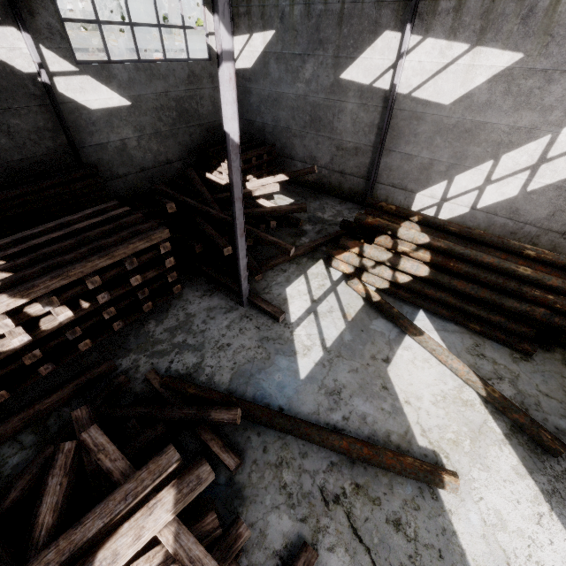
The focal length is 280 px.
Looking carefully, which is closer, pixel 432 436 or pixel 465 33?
pixel 432 436

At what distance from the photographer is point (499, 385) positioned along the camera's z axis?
20.3ft

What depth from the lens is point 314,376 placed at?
6.23 meters

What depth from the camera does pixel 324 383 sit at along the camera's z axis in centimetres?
611

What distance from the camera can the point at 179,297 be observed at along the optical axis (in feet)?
26.2

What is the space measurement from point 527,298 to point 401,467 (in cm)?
494

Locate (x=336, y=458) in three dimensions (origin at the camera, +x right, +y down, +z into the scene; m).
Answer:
(0.95, 3.11, 5.01)

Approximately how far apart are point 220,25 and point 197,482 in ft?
19.6

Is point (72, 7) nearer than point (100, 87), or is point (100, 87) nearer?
point (100, 87)

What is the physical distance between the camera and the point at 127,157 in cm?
1134

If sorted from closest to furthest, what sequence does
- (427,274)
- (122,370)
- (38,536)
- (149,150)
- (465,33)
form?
(38,536), (122,370), (427,274), (465,33), (149,150)

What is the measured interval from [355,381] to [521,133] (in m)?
8.92

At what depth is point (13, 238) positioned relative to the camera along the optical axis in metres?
6.37

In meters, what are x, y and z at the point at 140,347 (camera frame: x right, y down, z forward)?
(-3.37, 1.51, 6.68)

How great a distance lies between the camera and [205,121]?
1341cm

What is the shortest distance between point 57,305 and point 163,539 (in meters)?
4.56

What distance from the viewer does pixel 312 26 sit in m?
10.4

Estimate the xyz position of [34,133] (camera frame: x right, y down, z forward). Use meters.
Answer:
(-7.79, -4.71, 8.89)

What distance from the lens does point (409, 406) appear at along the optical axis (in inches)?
227

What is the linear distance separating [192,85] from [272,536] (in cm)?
1512

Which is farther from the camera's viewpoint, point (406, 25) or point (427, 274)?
point (406, 25)

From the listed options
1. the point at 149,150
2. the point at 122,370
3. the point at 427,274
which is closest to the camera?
the point at 122,370

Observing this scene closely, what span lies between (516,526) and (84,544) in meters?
5.90
